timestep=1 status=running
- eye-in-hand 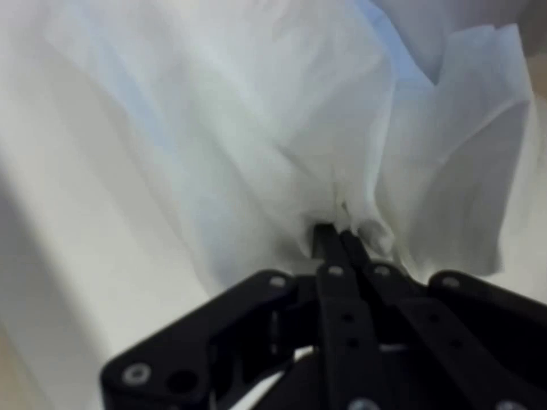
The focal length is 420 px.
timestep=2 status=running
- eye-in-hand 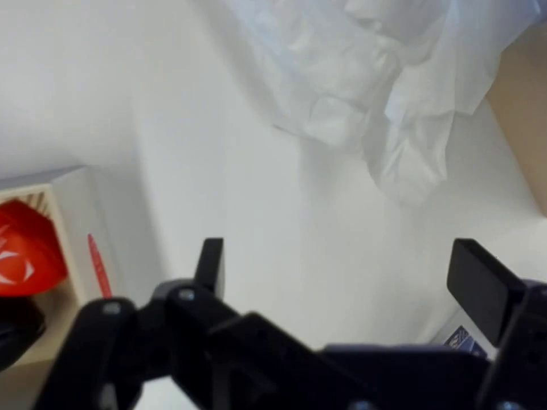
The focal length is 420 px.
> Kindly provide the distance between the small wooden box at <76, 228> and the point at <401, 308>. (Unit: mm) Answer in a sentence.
My estimate is 225 mm.
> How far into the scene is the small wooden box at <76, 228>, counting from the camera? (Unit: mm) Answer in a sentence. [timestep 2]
The depth is 221 mm.
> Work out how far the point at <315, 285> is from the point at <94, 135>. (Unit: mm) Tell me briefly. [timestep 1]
Best guess: 93 mm.
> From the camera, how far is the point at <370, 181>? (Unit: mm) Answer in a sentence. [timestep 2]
The point at <370, 181> sits about 283 mm away.
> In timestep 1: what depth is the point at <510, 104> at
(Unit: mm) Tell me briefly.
Maybe 152 mm.
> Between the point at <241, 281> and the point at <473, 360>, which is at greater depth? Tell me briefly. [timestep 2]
The point at <241, 281>, by depth.
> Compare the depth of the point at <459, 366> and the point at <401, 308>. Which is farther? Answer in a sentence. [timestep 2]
The point at <401, 308> sits farther back.
